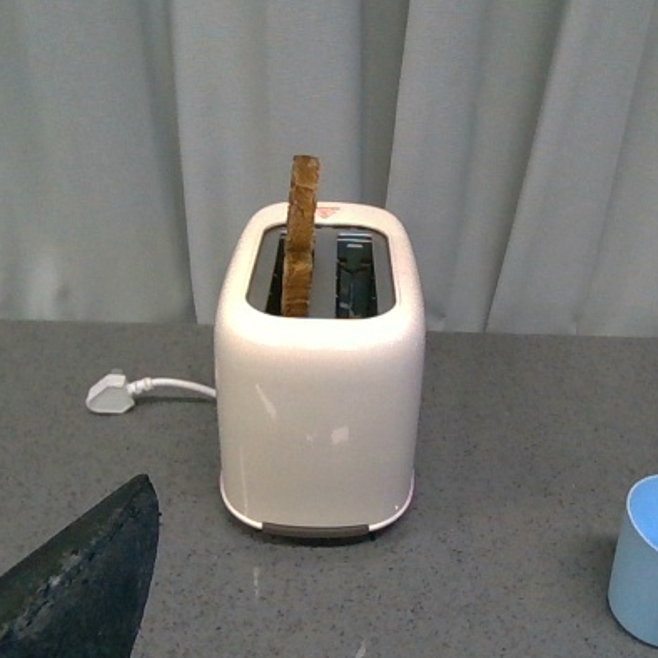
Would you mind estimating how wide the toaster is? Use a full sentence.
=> The width across the toaster works out to 121 mm.
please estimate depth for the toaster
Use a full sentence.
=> In this image, the depth of the toaster is roughly 380 mm.
